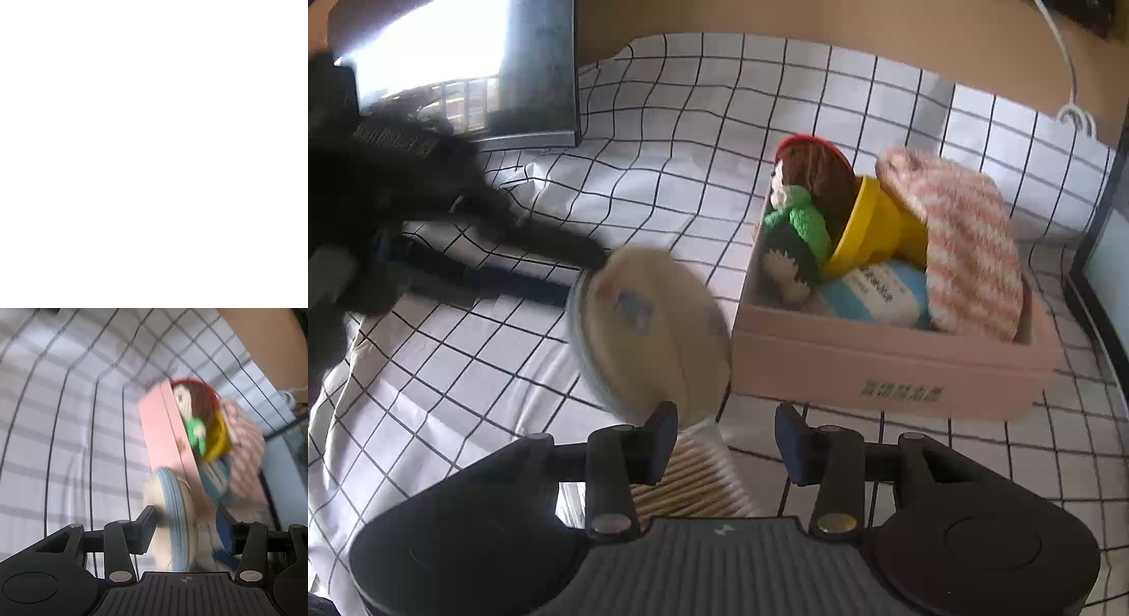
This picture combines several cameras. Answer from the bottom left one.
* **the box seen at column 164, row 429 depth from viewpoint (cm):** 28
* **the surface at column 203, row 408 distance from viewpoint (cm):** 27
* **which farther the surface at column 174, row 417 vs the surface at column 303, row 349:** surface at column 303, row 349
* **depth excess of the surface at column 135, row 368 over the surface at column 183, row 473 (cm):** 5
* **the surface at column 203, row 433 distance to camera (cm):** 25
